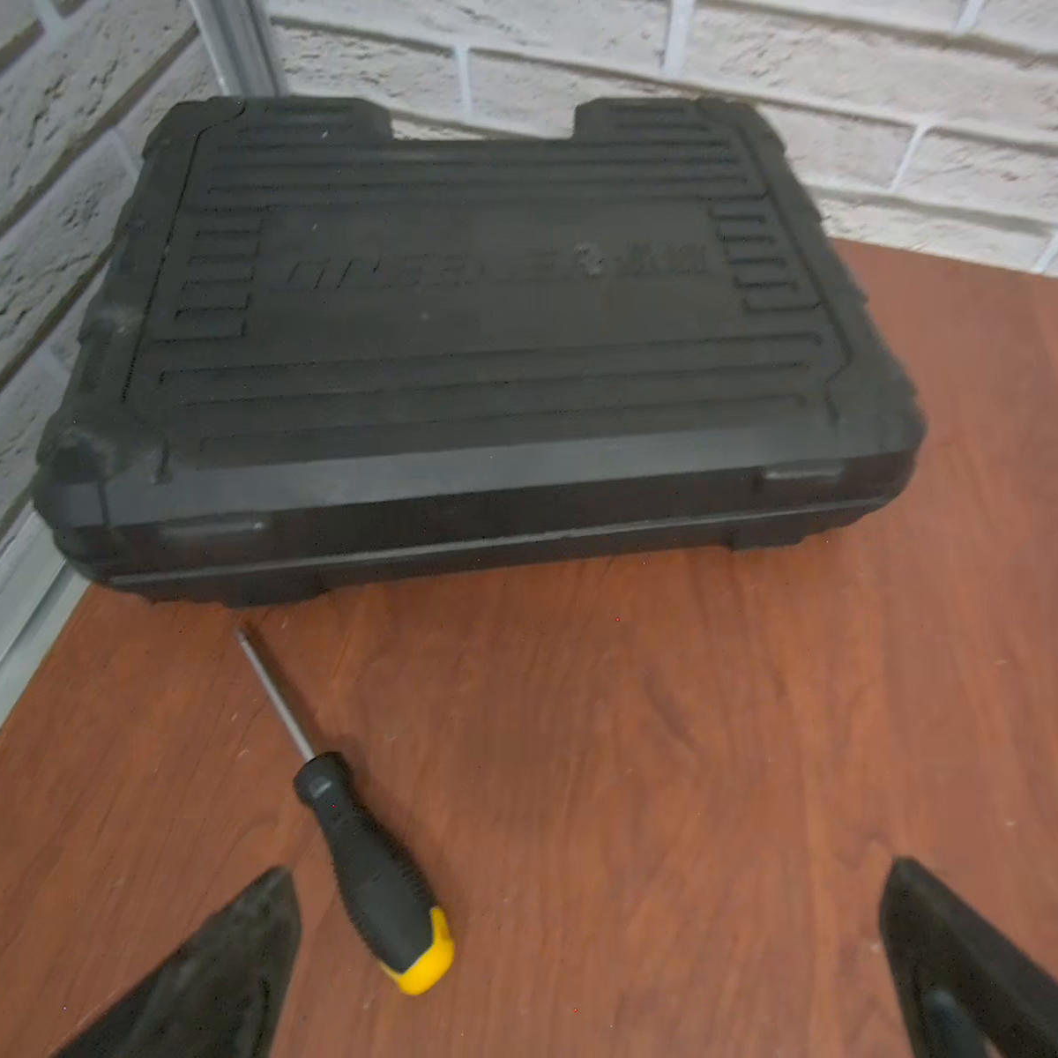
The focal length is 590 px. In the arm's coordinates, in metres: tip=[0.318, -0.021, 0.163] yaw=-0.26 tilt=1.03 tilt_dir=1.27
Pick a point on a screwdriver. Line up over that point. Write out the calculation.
Screwdriver: pixel (368, 871)
Going straight down, the gripper lands at: (568, 916)
Error right in the image ~ -0.073 m
Error up in the image ~ 0.013 m
Image right, in the arm's axes = (cos(yaw), sin(yaw)) = (cos(-0.26), sin(-0.26)) = (0.966, -0.257)
Image up, in the arm's axes = (-sin(yaw), cos(yaw)) = (0.257, 0.966)
Move = error right * image right + error up * image up = -0.073 * (0.966, -0.257) + 0.013 * (0.257, 0.966) = (-0.067, 0.031) m
New position = tip + move = (0.318, -0.021) + (-0.067, 0.031) = (0.251, 0.010) m
Length of the move = sqrt((-0.067)**2 + 0.031**2) = 0.074 m
Lined up before moving (within 0.02 m)? 0.074 >= 0.02, so no
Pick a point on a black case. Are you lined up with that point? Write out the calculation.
Black case: pixel (478, 329)
Going straight down, the gripper lands at: (568, 916)
Error right in the image ~ -0.049 m
Error up in the image ~ 0.214 m
Image right, in the arm's axes = (cos(yaw), sin(yaw)) = (cos(-0.26), sin(-0.26)) = (0.966, -0.257)
Image up, in the arm's axes = (-sin(yaw), cos(yaw)) = (0.257, 0.966)
Move = error right * image right + error up * image up = -0.049 * (0.966, -0.257) + 0.214 * (0.257, 0.966) = (0.008, 0.219) m
New position = tip + move = (0.318, -0.021) + (0.008, 0.219) = (0.326, 0.198) m
Length of the move = sqrt(0.008**2 + 0.219**2) = 0.219 m
Lined up (within 0.02 m)? 0.219 >= 0.02, so no
